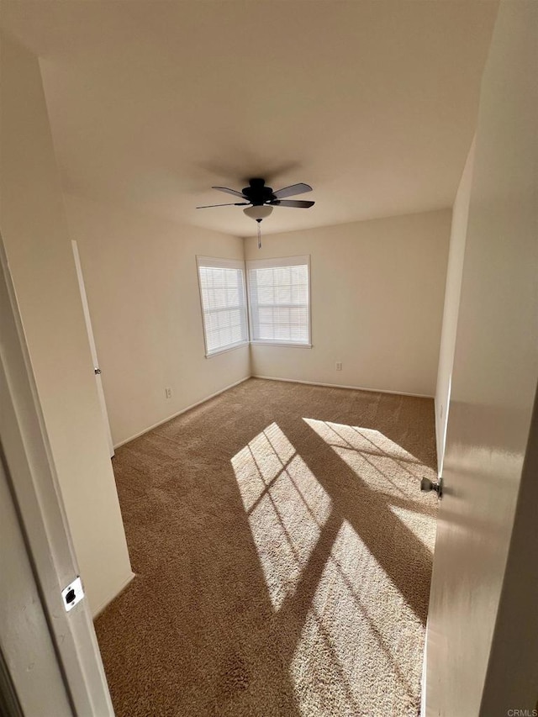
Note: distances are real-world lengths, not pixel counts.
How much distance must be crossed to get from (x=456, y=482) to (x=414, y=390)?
3.71 metres

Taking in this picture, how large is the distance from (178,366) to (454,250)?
3.31 meters

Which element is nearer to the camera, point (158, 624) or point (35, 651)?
point (35, 651)

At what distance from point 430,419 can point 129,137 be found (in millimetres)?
3713

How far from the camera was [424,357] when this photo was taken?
3.95m

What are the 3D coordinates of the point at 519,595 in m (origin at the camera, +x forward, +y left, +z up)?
(0.30, -0.26, -0.24)

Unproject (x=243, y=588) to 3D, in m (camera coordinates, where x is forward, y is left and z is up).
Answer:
(1.54, 0.14, -1.22)

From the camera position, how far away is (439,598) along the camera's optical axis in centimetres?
89

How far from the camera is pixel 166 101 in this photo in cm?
141

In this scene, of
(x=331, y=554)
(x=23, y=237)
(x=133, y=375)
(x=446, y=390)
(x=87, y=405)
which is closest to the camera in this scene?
(x=23, y=237)

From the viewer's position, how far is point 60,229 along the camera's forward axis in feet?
4.02

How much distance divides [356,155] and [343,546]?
2.57 meters

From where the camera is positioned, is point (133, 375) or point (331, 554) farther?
point (133, 375)

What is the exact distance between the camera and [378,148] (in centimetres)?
194

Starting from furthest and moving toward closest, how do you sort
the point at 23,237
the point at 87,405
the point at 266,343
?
the point at 266,343
the point at 87,405
the point at 23,237

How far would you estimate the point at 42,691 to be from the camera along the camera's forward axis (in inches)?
19.4

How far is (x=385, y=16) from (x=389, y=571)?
2.46 meters

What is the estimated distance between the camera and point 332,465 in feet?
8.46

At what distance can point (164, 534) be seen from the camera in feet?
6.30

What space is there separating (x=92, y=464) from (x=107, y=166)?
199 cm

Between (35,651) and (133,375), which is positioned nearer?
(35,651)

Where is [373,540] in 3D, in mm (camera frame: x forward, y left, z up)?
(1794, -645, -1124)

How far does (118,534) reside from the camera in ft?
5.16
